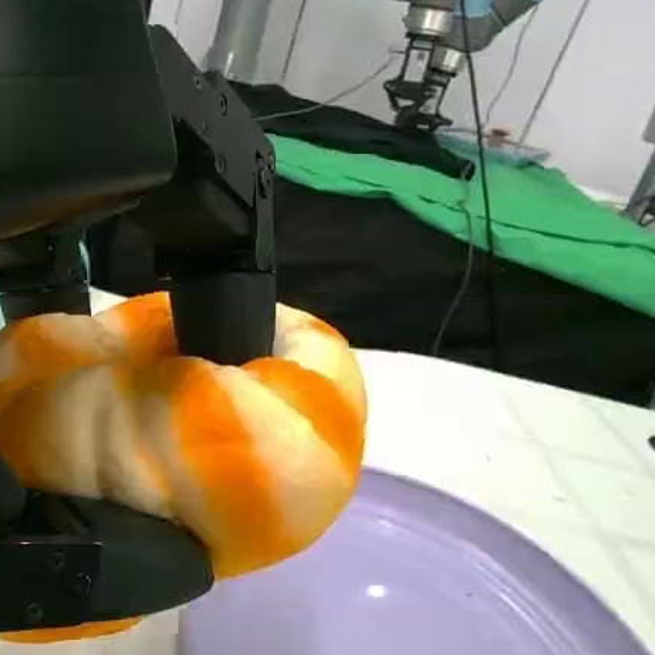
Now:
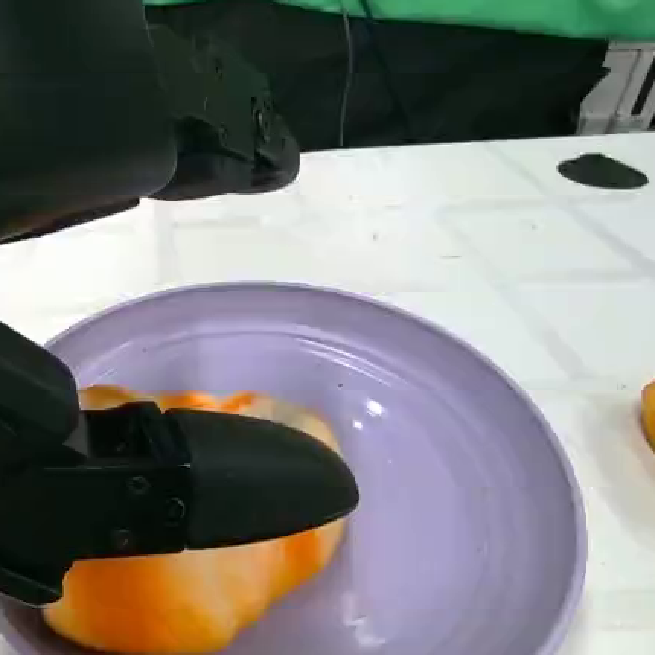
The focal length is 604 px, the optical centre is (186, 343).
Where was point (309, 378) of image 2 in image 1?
[441, 580]
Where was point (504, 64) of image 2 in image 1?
[598, 326]
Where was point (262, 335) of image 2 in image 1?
[401, 526]
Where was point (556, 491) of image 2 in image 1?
out of view
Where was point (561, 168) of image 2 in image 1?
[652, 441]
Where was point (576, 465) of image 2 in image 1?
out of view
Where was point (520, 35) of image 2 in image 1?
[617, 307]
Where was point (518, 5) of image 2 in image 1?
[622, 282]
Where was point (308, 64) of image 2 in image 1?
[426, 275]
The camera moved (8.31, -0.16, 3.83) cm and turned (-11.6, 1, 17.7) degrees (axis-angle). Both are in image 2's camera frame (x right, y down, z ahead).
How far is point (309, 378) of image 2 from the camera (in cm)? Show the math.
In image 1: (441, 580)
Lens distortion: small
With the camera's turn undone = (441, 580) rotated by (11.6, -1, -17.7) degrees = (457, 367)
Shift in x = 457 - 309 = 148 px
Pixels from centre = 457 - 186 = 271 px
Depth = (focal length × move right - pixels from centre × move ahead) / shift = (604 × 8.31 - 271 × 3.83) / 148 = (5019.24 - 1037.93) / 148 = 3981.31 / 148 = 26.9 cm
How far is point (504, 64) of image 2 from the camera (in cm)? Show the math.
In image 1: (598, 326)
Lens distortion: too large to triangulate
Depth ≈ 65.1 cm
